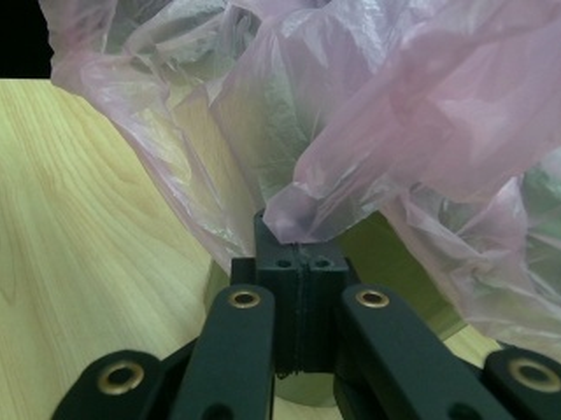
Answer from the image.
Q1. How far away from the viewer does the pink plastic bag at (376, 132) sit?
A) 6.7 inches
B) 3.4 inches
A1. B) 3.4 inches

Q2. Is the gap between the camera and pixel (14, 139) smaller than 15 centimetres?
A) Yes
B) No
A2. B) No

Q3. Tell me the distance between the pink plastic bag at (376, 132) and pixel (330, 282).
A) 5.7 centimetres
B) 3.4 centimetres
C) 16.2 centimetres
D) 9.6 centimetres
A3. B) 3.4 centimetres

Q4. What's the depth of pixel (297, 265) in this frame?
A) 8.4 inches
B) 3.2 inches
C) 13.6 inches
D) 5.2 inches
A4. B) 3.2 inches

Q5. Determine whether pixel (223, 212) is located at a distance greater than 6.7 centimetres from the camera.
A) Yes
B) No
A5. A) Yes

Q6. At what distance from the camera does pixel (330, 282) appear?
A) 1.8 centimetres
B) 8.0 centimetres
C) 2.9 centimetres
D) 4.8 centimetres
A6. B) 8.0 centimetres

